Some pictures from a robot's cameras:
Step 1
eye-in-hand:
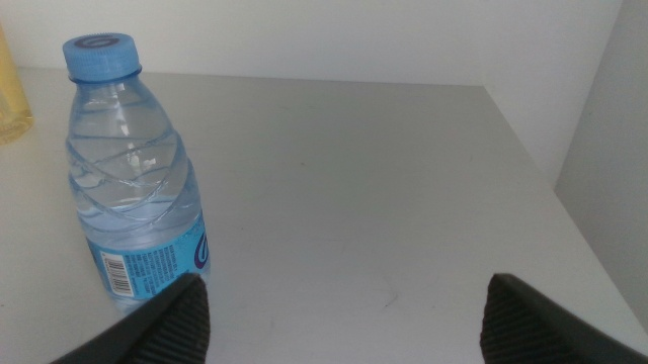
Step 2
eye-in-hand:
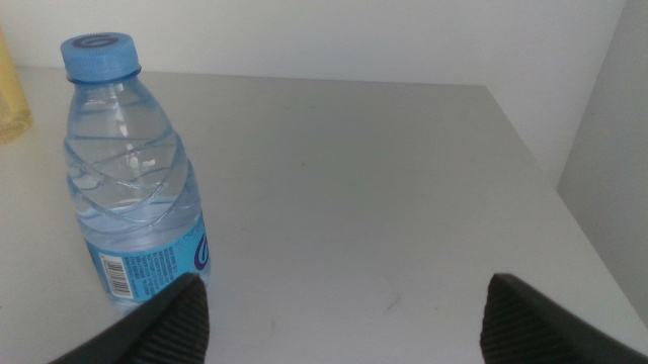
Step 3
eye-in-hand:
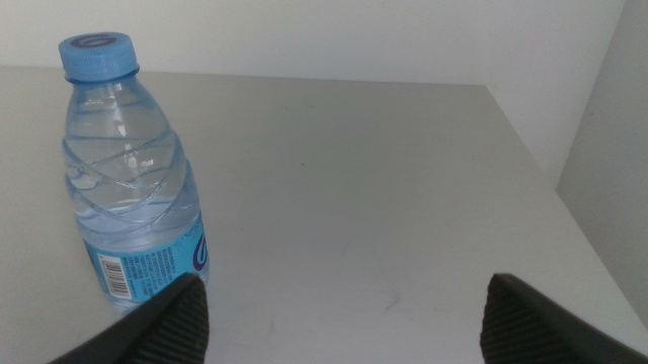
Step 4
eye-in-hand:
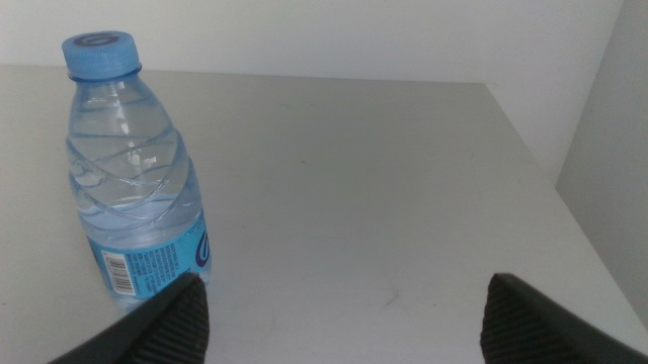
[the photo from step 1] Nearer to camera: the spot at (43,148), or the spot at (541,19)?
the spot at (43,148)
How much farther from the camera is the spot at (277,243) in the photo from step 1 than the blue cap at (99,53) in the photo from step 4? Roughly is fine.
14 cm
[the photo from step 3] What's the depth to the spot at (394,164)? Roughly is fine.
44 cm
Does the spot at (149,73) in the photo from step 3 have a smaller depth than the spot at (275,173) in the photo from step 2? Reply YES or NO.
NO
